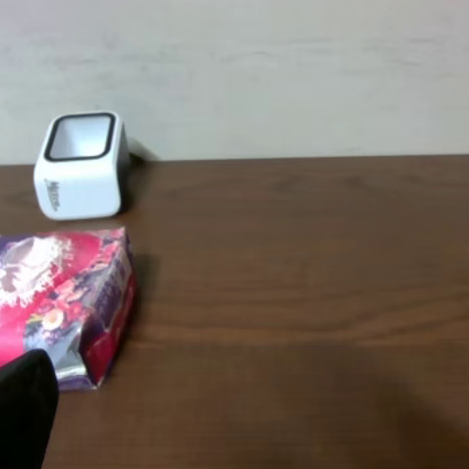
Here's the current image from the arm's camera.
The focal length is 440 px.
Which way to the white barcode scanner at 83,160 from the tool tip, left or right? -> left
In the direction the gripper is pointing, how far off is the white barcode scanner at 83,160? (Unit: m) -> about 0.377m
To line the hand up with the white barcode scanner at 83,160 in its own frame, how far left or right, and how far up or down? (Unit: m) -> left 0.197m, down 0.058m
